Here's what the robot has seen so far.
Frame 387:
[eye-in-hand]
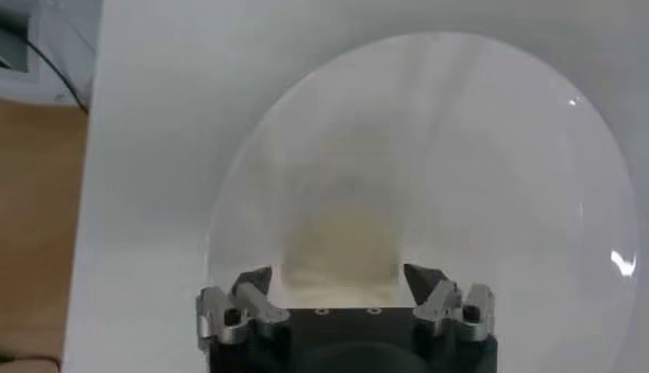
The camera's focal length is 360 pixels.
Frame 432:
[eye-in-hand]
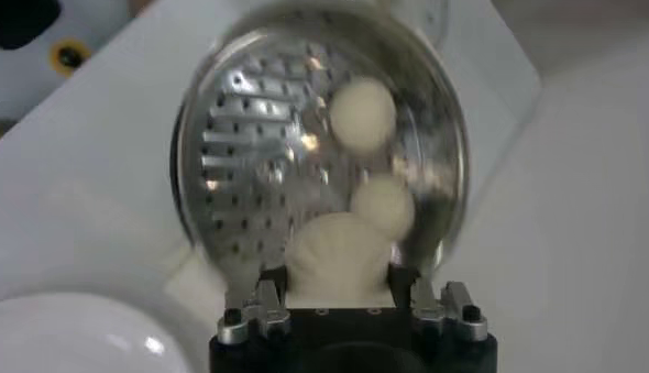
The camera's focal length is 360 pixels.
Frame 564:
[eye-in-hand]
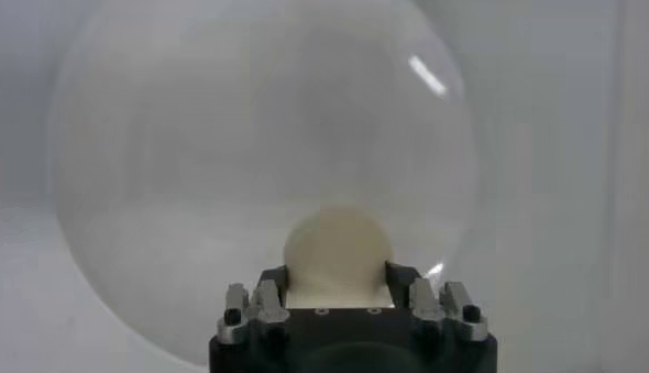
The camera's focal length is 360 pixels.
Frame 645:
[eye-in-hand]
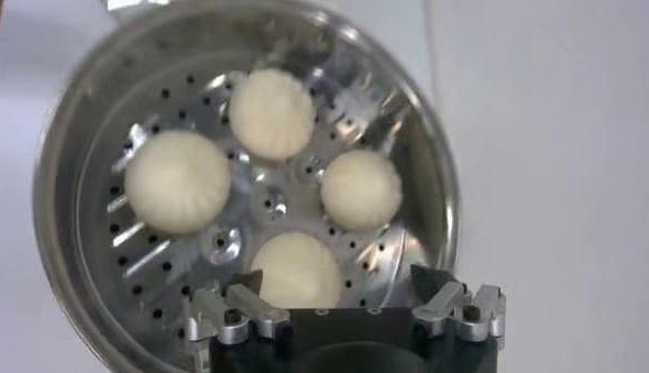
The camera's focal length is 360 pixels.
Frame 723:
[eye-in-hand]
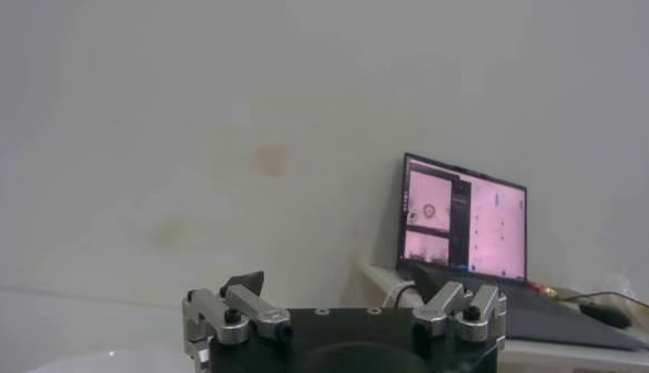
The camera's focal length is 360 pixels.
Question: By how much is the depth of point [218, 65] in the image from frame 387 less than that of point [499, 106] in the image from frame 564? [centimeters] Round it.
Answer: 11 centimeters

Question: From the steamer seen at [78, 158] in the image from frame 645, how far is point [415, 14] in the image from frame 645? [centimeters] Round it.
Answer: 60 centimeters

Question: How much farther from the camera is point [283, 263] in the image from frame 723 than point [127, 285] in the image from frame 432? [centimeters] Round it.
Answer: 32 centimeters

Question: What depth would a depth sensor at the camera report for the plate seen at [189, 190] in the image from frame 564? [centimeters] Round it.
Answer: 26 centimeters

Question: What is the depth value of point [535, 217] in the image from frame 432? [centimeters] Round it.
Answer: 58 centimeters

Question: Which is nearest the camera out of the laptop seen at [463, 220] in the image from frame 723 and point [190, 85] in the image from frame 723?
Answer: point [190, 85] in the image from frame 723

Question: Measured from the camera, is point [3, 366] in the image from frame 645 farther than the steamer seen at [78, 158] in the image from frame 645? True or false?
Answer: true

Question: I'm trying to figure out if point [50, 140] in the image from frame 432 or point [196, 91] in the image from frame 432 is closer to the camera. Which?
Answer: point [196, 91] in the image from frame 432

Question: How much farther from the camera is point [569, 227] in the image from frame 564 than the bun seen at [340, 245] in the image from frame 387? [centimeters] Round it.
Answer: 13 centimeters

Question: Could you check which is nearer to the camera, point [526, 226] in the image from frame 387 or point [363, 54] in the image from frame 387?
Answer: point [363, 54] in the image from frame 387

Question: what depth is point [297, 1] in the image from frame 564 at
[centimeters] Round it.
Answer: 27 centimeters

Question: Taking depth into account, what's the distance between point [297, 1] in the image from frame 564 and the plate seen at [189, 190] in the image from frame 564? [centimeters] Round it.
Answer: 16 centimeters

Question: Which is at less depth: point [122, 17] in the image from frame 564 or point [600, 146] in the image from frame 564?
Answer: point [122, 17] in the image from frame 564

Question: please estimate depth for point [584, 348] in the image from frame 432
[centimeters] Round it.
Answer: 41 centimeters

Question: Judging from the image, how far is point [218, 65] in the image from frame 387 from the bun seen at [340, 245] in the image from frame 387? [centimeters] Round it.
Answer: 14 centimeters

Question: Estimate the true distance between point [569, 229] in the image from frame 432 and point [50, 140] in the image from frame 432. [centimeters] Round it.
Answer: 69 centimeters

